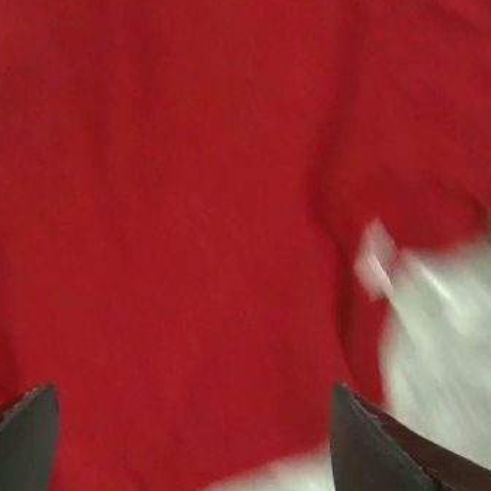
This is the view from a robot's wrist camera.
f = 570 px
Q: distance from fingertips to the red cloth at (106, 192)? No need to be exact. Write numbers in words.
A: Twenty centimetres
